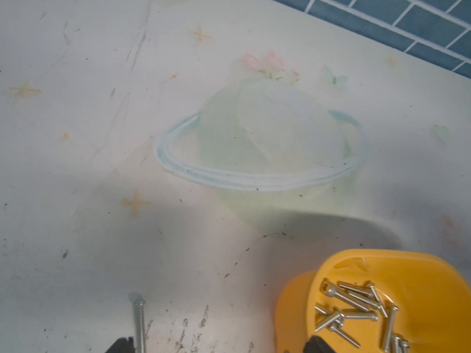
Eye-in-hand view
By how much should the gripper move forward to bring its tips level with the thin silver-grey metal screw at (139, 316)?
~6.2 centimetres.
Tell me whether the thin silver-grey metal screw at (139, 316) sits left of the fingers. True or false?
True.
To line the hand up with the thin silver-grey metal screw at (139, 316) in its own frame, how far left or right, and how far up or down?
Left 5.9 centimetres / down 6.1 centimetres.
